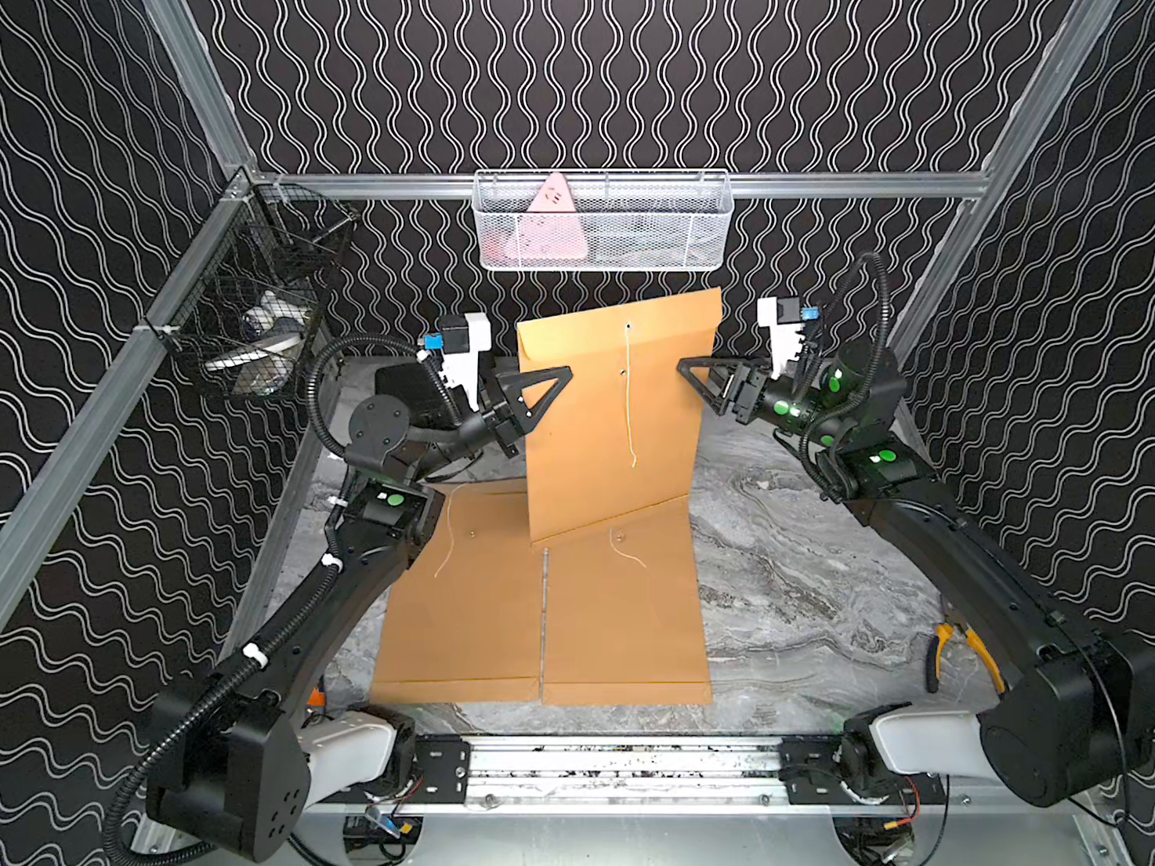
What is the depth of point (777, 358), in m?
0.640
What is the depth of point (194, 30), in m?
0.788
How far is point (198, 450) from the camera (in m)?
0.847
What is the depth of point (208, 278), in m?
0.793
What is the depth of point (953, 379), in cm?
105.9
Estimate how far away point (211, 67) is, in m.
0.822
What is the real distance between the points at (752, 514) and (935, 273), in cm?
56.1
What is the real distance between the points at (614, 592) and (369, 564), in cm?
48.7
